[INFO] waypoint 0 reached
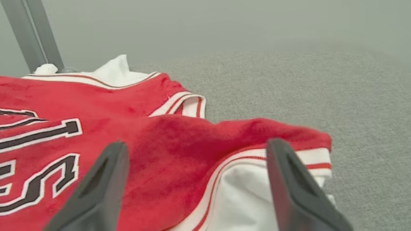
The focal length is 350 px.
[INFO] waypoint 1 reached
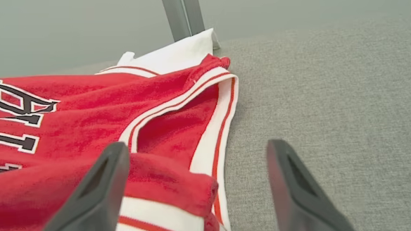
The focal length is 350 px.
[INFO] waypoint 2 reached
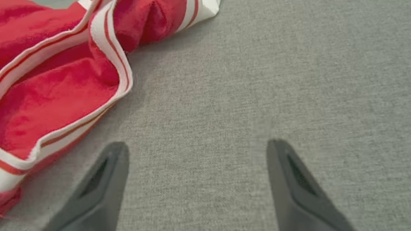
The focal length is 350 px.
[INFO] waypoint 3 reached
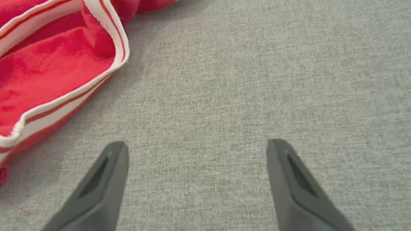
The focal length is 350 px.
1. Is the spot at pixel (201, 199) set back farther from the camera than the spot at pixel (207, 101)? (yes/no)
No.
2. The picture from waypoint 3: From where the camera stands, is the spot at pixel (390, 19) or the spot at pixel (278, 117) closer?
spot at pixel (278, 117)
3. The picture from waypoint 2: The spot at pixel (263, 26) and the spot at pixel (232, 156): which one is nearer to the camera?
spot at pixel (232, 156)
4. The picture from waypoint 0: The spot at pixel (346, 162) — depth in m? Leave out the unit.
0.266
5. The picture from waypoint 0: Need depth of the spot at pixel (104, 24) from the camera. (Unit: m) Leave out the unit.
0.716
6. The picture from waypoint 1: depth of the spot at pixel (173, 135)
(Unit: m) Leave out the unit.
0.263
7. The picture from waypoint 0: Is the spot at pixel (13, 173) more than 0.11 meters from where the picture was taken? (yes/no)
Yes.
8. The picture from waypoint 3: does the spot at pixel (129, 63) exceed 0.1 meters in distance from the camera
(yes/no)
Yes.
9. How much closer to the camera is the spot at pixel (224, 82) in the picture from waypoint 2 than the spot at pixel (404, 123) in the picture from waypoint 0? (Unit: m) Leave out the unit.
0.088
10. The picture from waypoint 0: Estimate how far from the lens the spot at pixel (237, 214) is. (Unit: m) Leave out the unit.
0.198
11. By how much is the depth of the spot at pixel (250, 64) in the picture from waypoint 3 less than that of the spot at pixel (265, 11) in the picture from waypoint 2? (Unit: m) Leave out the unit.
0.082
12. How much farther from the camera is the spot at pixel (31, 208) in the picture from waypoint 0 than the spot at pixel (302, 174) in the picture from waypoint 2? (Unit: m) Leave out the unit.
0.092
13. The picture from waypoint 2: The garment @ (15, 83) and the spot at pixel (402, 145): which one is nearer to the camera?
spot at pixel (402, 145)
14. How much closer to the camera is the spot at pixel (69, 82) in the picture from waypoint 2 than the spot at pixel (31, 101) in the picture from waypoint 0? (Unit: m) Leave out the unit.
0.054
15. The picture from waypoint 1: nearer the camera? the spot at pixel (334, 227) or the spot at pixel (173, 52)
spot at pixel (334, 227)
